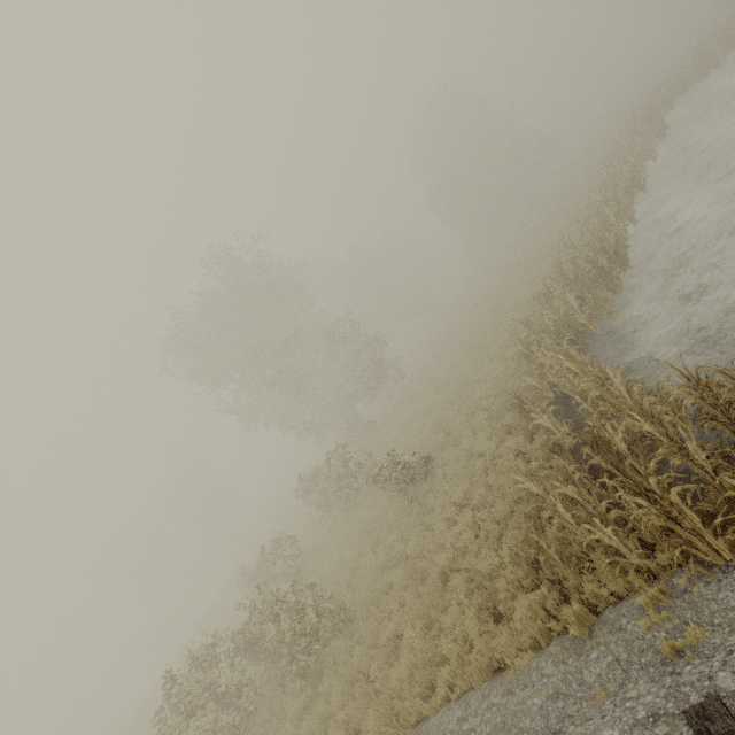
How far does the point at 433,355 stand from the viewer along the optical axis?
29.0 m

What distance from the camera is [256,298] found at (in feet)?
81.8

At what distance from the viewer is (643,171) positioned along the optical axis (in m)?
20.6

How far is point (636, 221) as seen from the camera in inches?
648

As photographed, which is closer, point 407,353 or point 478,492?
point 478,492

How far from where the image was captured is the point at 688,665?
13.9 ft

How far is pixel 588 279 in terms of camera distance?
13.7m

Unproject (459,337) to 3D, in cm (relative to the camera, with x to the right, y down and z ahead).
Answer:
(681, -224, 2706)

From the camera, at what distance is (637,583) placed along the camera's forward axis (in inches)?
210

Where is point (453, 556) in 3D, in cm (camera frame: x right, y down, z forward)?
(227, 501, 975)

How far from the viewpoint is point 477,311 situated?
1054 inches

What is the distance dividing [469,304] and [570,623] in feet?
96.2

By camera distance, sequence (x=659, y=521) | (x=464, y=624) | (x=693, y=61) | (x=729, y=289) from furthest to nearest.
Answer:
(x=693, y=61), (x=729, y=289), (x=464, y=624), (x=659, y=521)

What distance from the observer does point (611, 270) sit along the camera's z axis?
42.2 feet

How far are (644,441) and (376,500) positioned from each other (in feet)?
38.7

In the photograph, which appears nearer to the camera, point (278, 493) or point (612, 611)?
point (612, 611)

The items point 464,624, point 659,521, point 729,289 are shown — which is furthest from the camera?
point 729,289

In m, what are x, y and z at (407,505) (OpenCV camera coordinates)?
(1.42, 4.96, 13.17)
